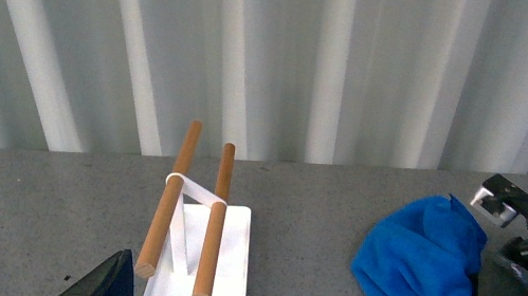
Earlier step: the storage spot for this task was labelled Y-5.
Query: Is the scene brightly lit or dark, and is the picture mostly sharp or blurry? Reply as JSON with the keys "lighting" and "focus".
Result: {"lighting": "bright", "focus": "sharp"}
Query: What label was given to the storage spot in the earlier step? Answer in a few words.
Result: Y-5
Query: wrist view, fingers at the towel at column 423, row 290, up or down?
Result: Down
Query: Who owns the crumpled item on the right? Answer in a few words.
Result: Can't tell from the photo.
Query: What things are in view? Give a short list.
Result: White stand with two brown bars, crumpled blue cloth, grey surface, pale panelled wall, dark objects at the edges
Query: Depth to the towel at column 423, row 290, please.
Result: Roughly 43 centimeters
